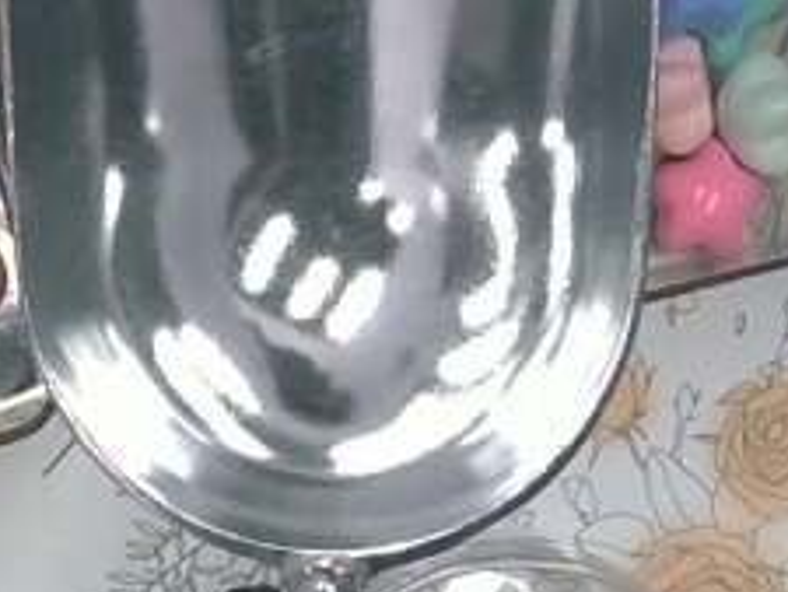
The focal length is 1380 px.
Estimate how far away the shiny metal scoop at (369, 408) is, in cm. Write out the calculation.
Actual size ≈ 5.1 cm
Edges: (64, 408), (597, 408)
Size in the image = 597 - 64 = 533 px
Distance = focal length * actual size / size in the image = 1380 * 5.1 / 533 = 13.2 cm
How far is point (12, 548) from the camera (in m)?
0.279
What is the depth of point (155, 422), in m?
0.131
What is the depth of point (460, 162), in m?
0.131
